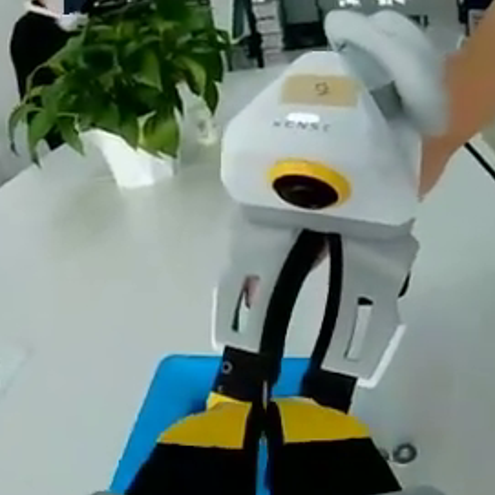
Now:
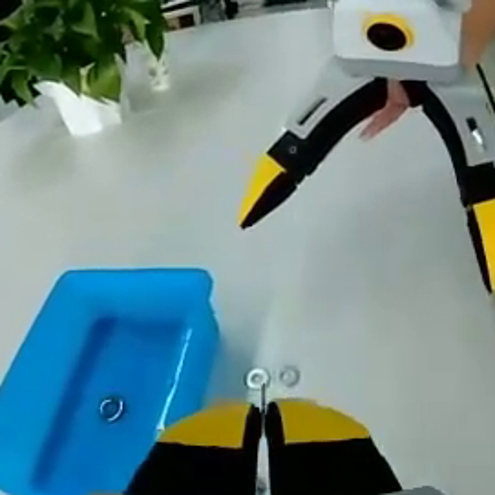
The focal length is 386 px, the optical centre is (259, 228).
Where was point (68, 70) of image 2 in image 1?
[125, 121]
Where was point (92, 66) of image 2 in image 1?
[149, 117]
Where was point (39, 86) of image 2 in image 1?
[87, 134]
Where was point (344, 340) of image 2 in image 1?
[451, 415]
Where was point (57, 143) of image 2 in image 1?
[102, 194]
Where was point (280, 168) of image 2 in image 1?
moved
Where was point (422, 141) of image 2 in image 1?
[487, 208]
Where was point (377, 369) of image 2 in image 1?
[483, 440]
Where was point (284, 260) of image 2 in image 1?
hidden
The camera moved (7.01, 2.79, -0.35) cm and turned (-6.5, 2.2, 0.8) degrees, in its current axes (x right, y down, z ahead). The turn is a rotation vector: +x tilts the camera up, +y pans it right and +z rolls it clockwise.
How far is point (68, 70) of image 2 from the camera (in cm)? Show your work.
In image 1: (125, 121)
Lens distortion: too large to triangulate
Estimated depth ≈ 50.3 cm
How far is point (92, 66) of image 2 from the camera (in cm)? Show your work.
In image 1: (149, 117)
Lens distortion: too large to triangulate
Estimated depth ≈ 53.2 cm
